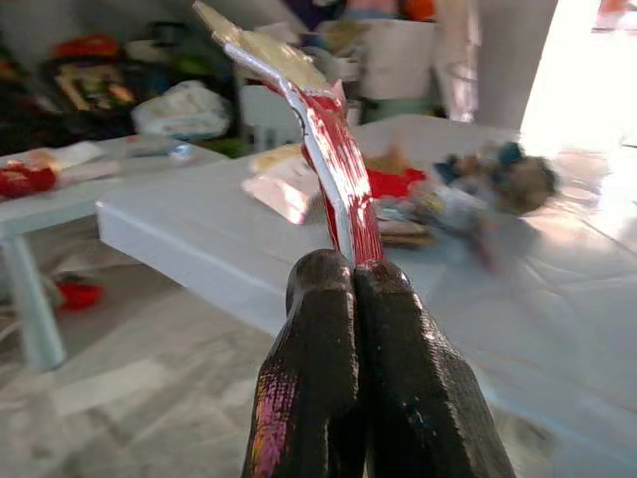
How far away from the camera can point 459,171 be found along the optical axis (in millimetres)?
431

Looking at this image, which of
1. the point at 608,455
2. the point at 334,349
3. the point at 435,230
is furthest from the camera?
the point at 435,230

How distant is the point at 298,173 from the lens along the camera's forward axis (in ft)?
1.355

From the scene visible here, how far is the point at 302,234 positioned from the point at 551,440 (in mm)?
234

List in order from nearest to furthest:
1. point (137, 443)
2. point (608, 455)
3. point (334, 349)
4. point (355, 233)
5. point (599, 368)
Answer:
1. point (334, 349)
2. point (355, 233)
3. point (608, 455)
4. point (599, 368)
5. point (137, 443)

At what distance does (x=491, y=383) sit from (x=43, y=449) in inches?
42.69

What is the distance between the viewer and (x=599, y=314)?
0.279 m

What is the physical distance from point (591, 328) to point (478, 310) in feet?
0.237

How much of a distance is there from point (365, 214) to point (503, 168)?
0.330 meters

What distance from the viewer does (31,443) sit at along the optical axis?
3.071ft

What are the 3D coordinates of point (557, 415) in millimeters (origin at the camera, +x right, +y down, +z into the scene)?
(120, 88, 202)

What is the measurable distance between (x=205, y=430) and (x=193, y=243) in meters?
0.809

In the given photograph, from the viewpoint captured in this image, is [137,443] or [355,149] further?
[137,443]

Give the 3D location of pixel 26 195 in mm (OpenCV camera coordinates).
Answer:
(-763, -114, 1056)

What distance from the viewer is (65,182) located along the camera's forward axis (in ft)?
3.781

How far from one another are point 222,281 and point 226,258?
0.76 inches

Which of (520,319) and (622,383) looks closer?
(622,383)

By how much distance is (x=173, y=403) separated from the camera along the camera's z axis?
1.053 m

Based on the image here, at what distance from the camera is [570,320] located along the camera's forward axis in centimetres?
27.1

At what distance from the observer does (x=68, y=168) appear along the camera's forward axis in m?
1.234

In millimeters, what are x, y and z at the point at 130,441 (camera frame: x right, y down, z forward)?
(-441, 475, 950)

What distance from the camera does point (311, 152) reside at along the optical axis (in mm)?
122

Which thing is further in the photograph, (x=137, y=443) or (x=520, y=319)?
(x=137, y=443)
